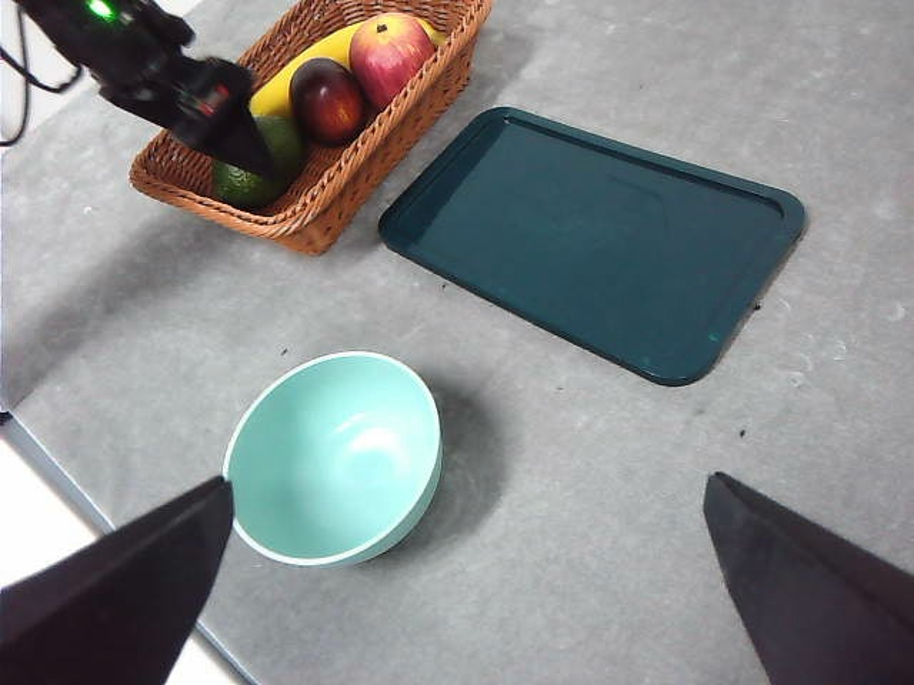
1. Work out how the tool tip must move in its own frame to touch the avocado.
171 millimetres left; 4 millimetres up; 405 millimetres forward
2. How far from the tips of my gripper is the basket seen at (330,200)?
approx. 366 millimetres
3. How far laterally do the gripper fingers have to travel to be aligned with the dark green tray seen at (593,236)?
86 millimetres right
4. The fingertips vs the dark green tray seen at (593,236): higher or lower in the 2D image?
lower
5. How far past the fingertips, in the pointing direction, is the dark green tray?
approx. 339 millimetres
